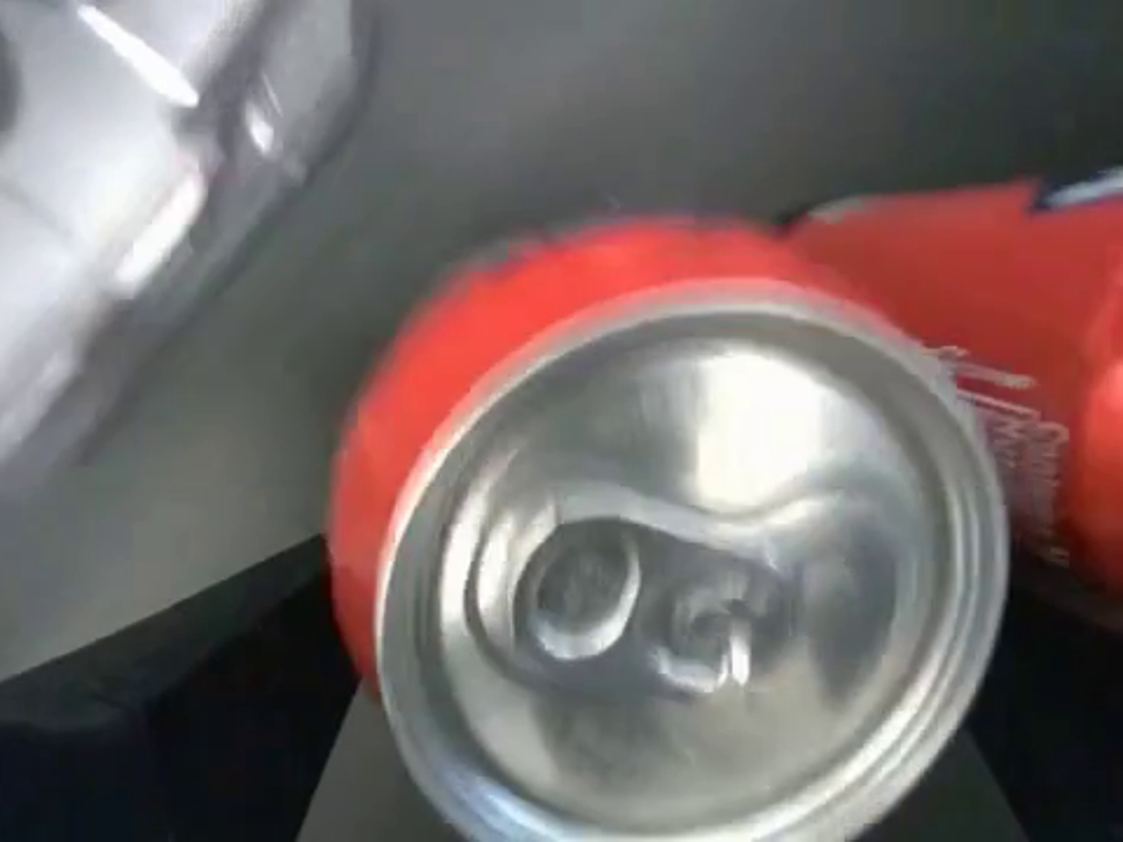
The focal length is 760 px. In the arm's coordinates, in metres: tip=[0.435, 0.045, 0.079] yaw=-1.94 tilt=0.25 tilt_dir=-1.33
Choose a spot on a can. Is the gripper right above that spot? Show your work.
Can: pixel (667, 536)
Spot straight below the gripper: (659, 561)
Gap right in the picture ≈ -0.010 m
Gap up in the picture ≈ 0.018 m
Picture right, in the arm's axes = (cos(yaw), sin(yaw)) = (cos(-1.94), sin(-1.94)) = (-0.361, -0.933)
Picture up, in the arm's axes = (-sin(yaw), cos(yaw)) = (0.933, -0.361)
Move = gap right · picture right + gap up · picture up = -0.010 · (-0.361, -0.933) + 0.018 · (0.933, -0.361) = (0.020, 0.003) m
Goal = tip + move = (0.435, 0.045) + (0.020, 0.003) = (0.455, 0.048) m
Distance to move = √(0.020² + 0.003²) = 0.02022 m
Lined up (within 0.02 m)? 0.02022 ≥ 0.02, so no
